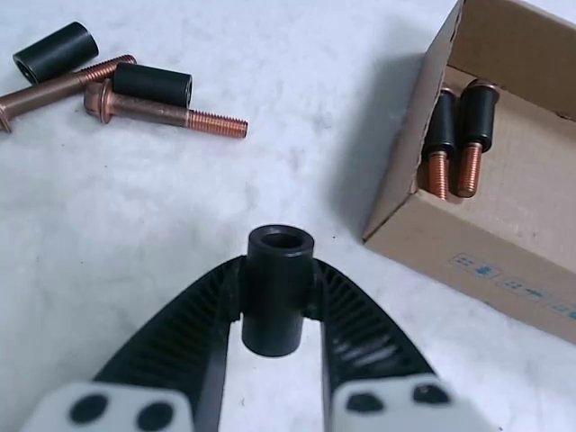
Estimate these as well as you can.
Question: What's the as-the-crow-flies distance from the black sleeve @ (277, 289) to point (270, 111)? Reply in plain English.
Answer: Straight line: 12.9 cm.

Question: Give me the range from the camera to the black sleeve @ (277, 289). Reply in plain English.
Answer: Roughly 11.8 cm.

Question: How far is point (121, 162) from point (169, 319)? Reply in plain English.
Answer: About 11.4 cm.

Question: Need depth of point (168, 240) from the camera. Reply in plain English.
Answer: It's roughly 17.5 cm from the lens.

